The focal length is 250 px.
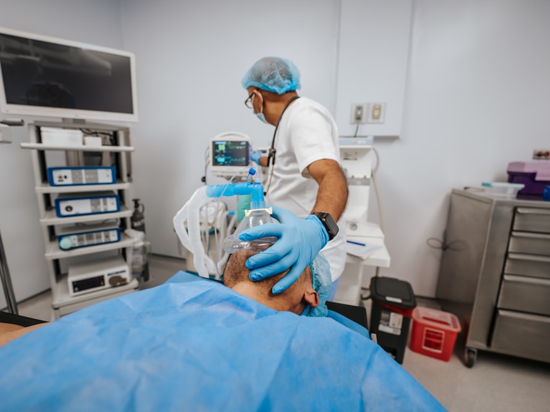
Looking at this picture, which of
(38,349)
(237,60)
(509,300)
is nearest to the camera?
(38,349)

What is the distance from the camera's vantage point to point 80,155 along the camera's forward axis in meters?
1.81

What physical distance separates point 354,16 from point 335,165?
1.66m

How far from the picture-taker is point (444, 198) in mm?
2056

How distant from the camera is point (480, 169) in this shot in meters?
1.96

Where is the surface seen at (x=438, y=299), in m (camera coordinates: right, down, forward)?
(1.35, 0.78, 2.16)

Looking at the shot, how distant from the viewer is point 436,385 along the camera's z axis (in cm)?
147

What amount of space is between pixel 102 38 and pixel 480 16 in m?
3.12

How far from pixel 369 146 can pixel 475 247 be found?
0.90 meters

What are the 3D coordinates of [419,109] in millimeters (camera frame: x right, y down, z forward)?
(1110, -750, 1998)

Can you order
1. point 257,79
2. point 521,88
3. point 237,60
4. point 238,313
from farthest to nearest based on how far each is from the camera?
point 237,60 > point 521,88 > point 257,79 > point 238,313

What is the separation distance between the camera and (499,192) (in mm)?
1723

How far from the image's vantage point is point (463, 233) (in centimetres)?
178

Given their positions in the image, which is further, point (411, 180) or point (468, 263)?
point (411, 180)

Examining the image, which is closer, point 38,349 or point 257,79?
point 38,349

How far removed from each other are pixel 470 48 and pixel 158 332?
99.4 inches

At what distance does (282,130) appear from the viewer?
3.49 feet

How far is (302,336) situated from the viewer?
0.45m

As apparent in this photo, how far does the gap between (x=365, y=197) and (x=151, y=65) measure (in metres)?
2.46

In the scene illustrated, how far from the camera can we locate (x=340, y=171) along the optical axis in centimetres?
88

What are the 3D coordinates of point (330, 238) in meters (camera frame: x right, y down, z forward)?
(0.16, 0.10, 0.75)

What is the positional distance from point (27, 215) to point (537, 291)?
3455mm

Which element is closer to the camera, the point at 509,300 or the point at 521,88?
the point at 509,300
